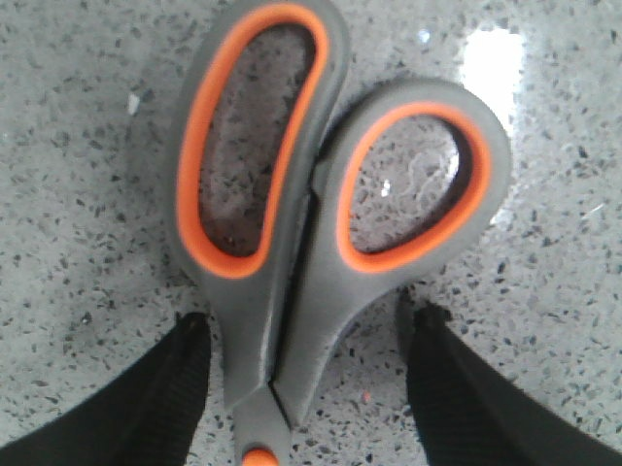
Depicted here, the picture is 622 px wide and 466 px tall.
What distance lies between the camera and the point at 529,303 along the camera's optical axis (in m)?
0.13

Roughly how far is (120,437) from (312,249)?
64mm

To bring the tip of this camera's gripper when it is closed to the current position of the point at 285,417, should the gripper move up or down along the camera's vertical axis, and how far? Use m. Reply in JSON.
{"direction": "down", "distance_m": 0.023}

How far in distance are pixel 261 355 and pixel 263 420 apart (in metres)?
0.02

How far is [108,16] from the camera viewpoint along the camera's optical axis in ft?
0.40

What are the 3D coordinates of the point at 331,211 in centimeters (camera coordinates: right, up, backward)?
(0.5, 0.1, -11.6)

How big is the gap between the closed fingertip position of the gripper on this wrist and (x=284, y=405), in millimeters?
25

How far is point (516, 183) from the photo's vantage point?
0.12 m

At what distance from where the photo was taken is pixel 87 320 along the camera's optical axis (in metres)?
0.14

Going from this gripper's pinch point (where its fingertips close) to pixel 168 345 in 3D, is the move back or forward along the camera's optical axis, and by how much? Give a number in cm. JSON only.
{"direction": "back", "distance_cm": 2.2}

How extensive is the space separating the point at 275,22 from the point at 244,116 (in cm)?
2.4

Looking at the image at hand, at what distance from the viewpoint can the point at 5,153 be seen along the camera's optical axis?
0.13 meters

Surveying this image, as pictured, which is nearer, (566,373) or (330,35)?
(330,35)

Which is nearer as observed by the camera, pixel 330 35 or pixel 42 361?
pixel 330 35

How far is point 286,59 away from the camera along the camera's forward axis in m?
0.12

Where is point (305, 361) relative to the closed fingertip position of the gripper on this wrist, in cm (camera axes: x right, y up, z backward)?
(-0.1, -0.6, -1.1)

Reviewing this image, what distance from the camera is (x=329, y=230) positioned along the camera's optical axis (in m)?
0.12

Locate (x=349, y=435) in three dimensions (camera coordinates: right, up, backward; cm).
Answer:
(1.1, -6.4, -13.9)

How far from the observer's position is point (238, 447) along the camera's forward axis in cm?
13.7

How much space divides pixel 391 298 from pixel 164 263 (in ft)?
0.21

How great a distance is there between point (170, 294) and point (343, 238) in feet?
0.17

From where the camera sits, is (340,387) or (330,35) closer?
(330,35)

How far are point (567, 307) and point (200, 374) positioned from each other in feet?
0.31

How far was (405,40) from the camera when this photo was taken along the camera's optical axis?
0.384ft

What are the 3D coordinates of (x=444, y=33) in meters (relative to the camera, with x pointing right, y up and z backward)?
(0.032, 0.043, -0.116)
